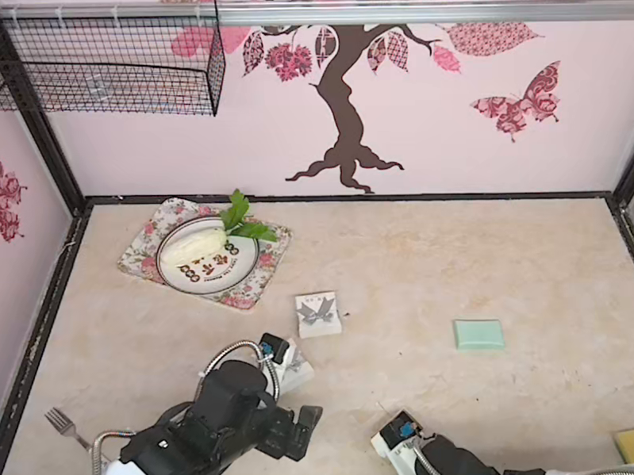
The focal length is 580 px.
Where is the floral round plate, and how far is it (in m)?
(201, 257), 1.108 m
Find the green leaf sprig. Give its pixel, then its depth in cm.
(233, 219), 115.1 cm
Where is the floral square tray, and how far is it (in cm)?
(247, 293), 107.2 cm
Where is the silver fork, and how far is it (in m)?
(54, 415), 0.914 m
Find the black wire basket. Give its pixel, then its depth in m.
(54, 51), 0.966 m
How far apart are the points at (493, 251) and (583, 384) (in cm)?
30.6
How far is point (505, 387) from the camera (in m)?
0.95
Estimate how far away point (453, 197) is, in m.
1.22
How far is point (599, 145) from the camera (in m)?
1.22
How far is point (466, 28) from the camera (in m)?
1.00
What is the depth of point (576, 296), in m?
1.08
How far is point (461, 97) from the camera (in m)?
1.11
